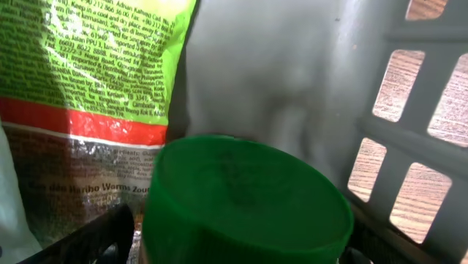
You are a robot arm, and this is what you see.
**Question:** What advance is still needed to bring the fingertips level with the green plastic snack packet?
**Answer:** Around 0.8 centimetres forward.

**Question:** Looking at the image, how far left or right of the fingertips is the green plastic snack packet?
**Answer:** 4.5 centimetres to the left.

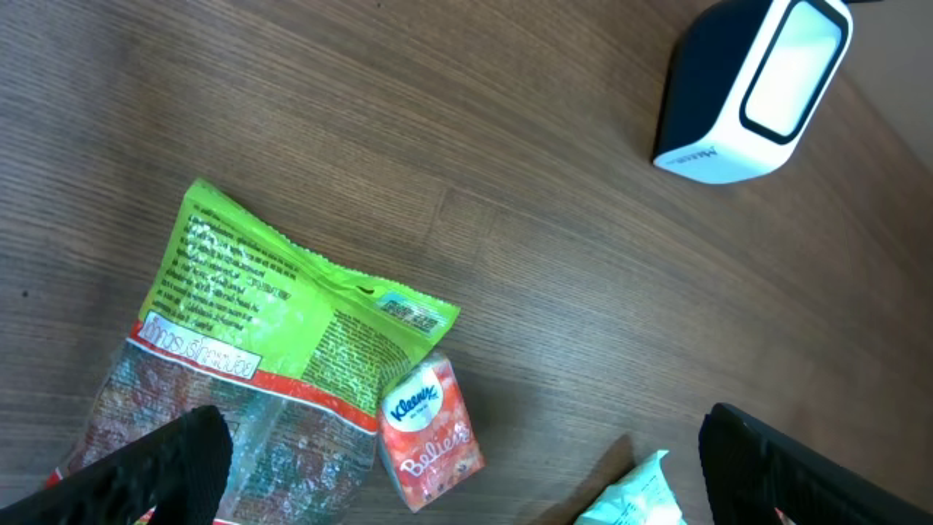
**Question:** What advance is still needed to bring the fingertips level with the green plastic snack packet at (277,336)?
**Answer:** Around 10.2 centimetres forward.

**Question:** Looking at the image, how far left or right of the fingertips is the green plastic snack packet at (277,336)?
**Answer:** 8.3 centimetres to the left.

